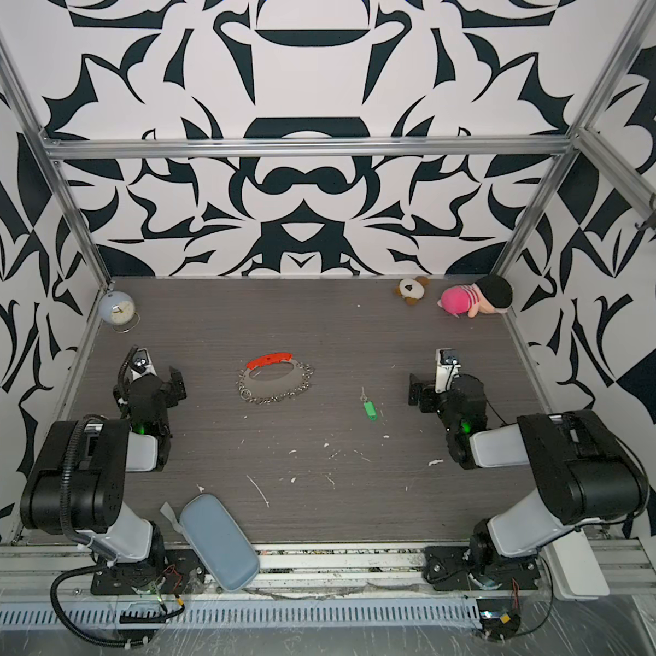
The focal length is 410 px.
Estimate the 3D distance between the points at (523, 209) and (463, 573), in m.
0.902
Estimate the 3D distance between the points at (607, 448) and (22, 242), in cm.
109.5
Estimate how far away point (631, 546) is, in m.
0.797
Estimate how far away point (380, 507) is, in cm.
83.5
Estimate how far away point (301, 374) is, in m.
1.012
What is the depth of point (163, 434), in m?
0.754
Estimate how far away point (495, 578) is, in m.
0.694
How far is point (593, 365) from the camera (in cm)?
90.2
